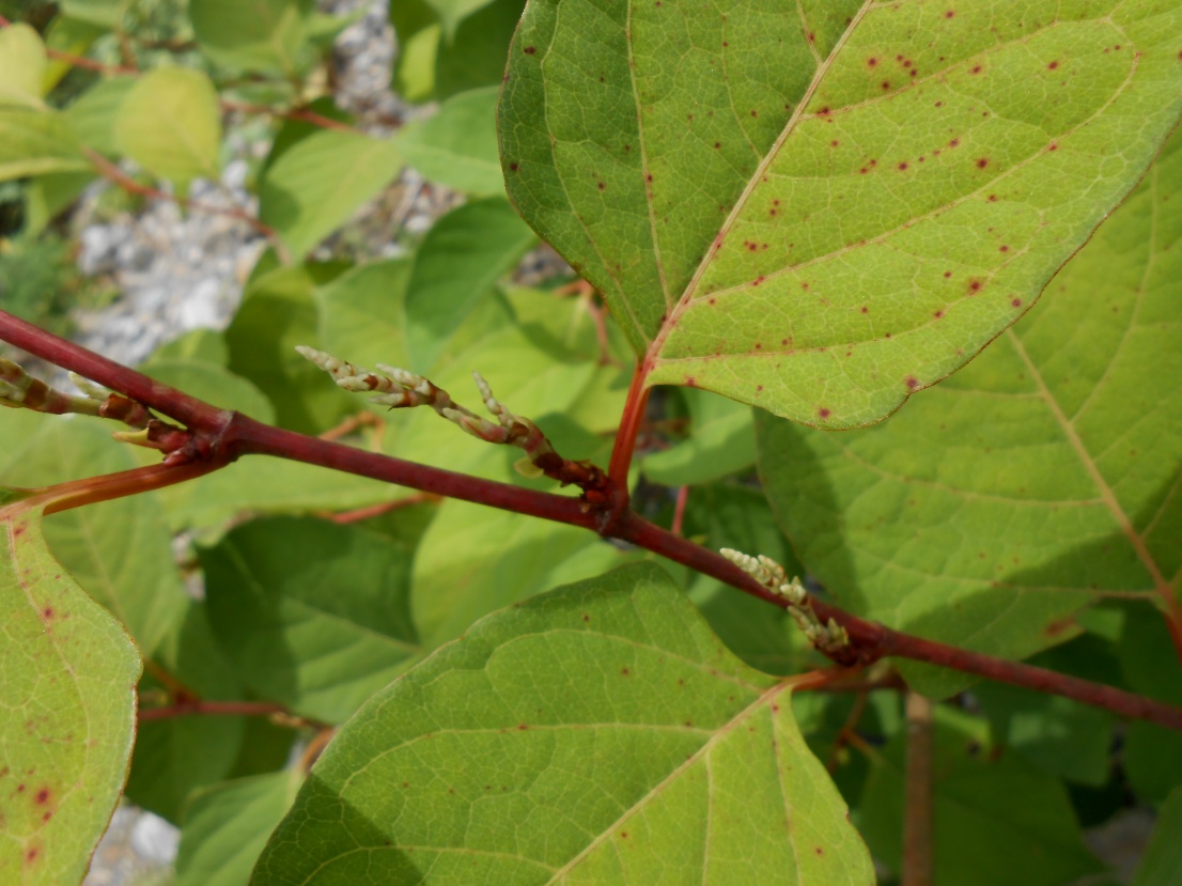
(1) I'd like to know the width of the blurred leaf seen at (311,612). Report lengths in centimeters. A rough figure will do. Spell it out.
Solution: five centimetres
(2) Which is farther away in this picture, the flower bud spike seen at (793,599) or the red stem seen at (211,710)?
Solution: the red stem
